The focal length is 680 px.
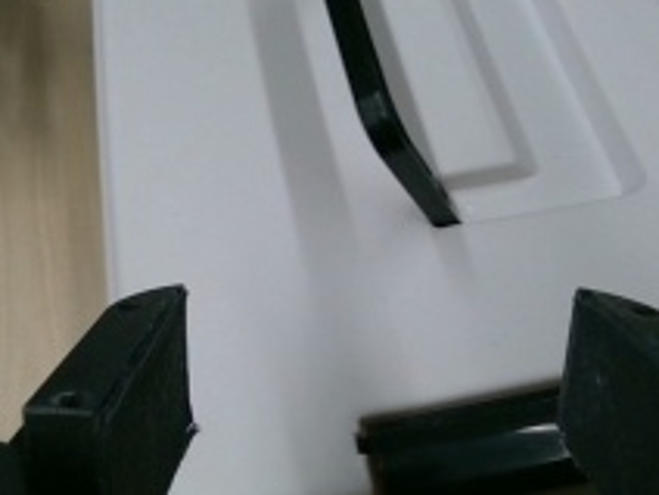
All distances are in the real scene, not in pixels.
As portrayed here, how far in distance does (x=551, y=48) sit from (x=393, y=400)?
129 millimetres

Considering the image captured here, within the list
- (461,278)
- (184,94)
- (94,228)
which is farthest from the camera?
(94,228)

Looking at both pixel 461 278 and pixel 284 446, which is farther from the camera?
pixel 461 278

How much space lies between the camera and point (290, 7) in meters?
0.22

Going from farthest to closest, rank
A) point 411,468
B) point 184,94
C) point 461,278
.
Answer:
point 184,94, point 461,278, point 411,468

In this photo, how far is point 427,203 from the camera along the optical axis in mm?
168

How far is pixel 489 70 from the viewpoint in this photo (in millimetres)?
209

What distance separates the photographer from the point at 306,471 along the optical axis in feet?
0.48

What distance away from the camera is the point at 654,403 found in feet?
0.26

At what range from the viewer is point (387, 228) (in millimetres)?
176

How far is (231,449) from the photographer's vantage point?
148mm

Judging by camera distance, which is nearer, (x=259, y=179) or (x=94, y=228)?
(x=259, y=179)

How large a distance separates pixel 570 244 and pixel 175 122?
11.3cm

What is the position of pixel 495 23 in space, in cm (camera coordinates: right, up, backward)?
(5.3, 7.2, -22.2)

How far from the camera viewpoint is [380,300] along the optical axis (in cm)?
16.6

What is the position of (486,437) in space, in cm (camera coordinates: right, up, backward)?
(3.5, -4.2, -14.8)

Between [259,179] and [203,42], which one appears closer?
[259,179]

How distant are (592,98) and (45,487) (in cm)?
18.5

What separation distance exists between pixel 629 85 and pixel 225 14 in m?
0.12

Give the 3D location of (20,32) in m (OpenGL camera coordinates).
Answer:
(-0.193, 0.134, -0.422)

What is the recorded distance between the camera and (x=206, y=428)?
151mm

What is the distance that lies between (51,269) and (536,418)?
266 mm
